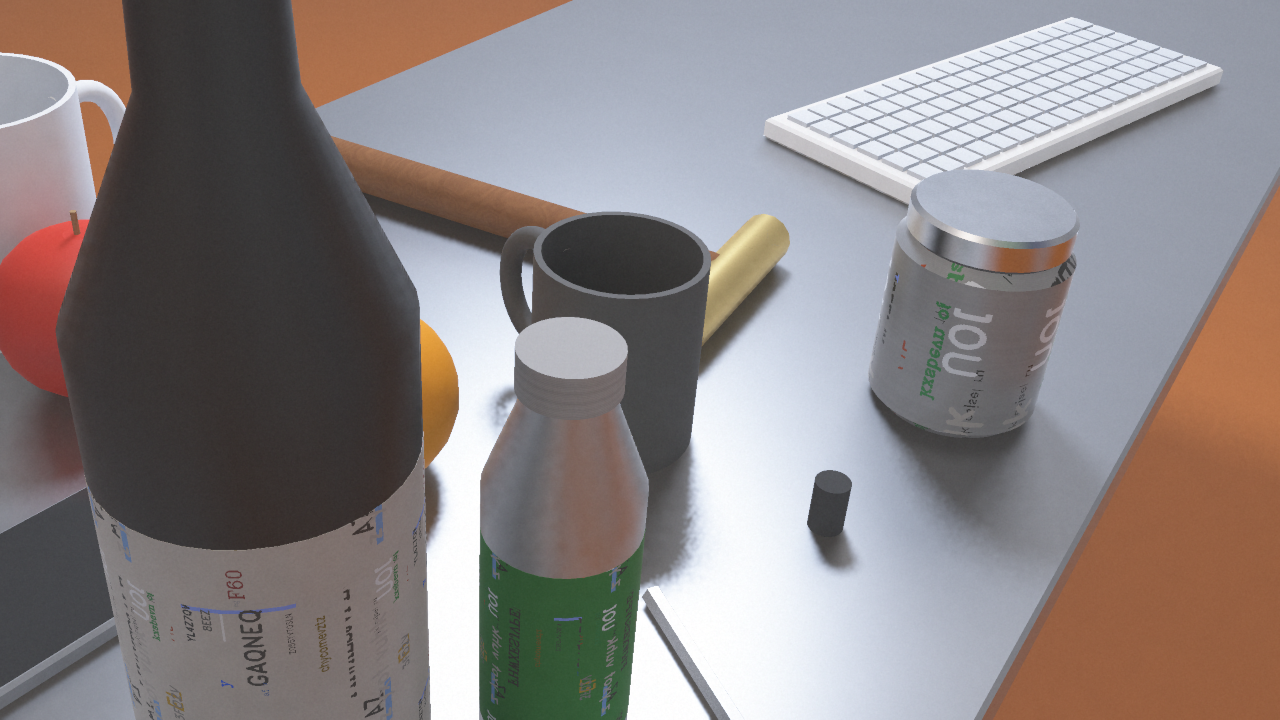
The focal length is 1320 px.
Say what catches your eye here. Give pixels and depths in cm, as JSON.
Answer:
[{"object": "mug", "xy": [642, 320], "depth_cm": 50.2}, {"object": "bottle", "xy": [561, 533], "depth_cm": 35.4}]

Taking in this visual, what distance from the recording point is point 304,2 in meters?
2.727

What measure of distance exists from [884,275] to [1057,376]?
0.112m

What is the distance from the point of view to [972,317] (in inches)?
21.41

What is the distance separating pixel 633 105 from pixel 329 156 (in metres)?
0.619

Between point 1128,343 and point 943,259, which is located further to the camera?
point 1128,343

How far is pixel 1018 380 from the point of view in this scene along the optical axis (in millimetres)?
564

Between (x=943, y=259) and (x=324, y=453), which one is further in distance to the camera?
(x=943, y=259)

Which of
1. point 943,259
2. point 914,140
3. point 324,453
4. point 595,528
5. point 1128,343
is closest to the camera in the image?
point 324,453

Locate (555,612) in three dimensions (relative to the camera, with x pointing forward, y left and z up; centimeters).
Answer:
(37.0, 2.4, -7.1)

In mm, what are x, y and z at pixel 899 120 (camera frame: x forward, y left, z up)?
(839, -165, 153)

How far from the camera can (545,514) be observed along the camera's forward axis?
35.3 cm

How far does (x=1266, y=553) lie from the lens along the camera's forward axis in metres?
1.469

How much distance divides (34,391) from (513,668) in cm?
29.5

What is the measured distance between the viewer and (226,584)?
28.1cm

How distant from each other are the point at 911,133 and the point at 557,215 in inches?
10.31

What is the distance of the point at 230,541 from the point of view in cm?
27.5

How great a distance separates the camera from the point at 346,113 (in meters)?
0.827
